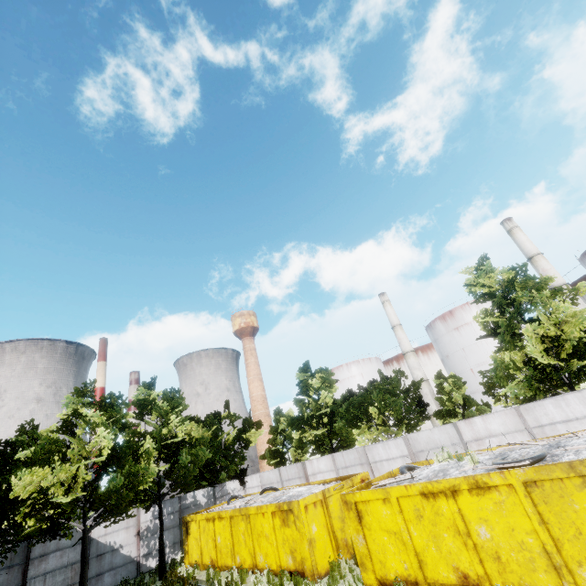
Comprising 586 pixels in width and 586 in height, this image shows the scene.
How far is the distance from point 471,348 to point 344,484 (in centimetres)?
3513

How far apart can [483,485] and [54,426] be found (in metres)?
30.1

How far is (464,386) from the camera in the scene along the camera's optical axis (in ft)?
82.4

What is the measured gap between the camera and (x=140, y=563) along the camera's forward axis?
63.7 feet

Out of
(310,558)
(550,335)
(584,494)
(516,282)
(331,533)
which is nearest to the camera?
(584,494)

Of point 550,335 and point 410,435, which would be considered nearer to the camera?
point 550,335

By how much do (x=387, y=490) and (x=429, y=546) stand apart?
1631 millimetres

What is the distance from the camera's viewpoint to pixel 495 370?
52.5ft

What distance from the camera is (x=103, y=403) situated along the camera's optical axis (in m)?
16.4

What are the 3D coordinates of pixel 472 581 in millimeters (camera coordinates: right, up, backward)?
(4629, -7433, -7539)

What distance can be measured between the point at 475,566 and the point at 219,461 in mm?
22921

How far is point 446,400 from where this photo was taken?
994 inches

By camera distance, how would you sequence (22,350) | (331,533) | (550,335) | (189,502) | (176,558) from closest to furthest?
(331,533), (550,335), (176,558), (189,502), (22,350)

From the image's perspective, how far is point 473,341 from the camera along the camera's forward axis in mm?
40844

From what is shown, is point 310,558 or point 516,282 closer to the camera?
point 310,558

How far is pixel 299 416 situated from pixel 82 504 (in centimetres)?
1463

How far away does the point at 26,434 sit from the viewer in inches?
913

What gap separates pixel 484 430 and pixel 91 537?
2415cm

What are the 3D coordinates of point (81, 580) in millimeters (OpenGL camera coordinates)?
(-9286, -12575, -12836)

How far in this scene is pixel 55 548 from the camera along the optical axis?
57.2 ft

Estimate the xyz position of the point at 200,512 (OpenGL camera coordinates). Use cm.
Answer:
(-617, -1470, -1964)

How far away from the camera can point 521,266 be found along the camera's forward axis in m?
16.0

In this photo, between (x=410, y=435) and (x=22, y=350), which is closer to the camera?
(x=410, y=435)
